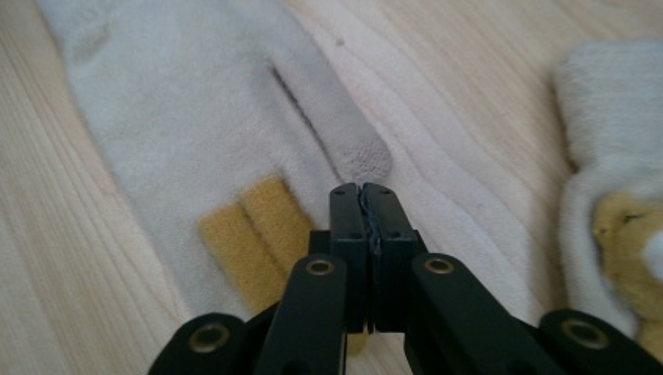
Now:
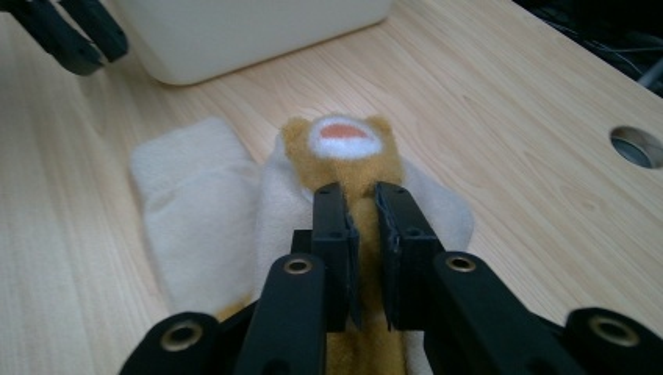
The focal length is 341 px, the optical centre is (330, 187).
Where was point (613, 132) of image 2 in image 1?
out of view
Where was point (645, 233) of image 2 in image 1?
out of view
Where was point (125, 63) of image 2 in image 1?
out of view
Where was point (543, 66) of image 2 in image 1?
out of view
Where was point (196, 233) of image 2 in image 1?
[153, 94]
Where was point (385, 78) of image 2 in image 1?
out of view
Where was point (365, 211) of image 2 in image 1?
moved
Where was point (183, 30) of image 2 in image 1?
out of view
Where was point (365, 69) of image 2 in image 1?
out of view
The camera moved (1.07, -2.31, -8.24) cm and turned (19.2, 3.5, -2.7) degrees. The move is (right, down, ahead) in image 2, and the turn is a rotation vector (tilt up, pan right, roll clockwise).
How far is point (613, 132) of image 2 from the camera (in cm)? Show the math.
Match in image 1: out of view, so can't triangulate
Estimated depth ≈ 30.9 cm
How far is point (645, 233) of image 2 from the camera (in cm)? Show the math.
Match in image 1: out of view, so can't triangulate
Estimated depth ≈ 25.2 cm
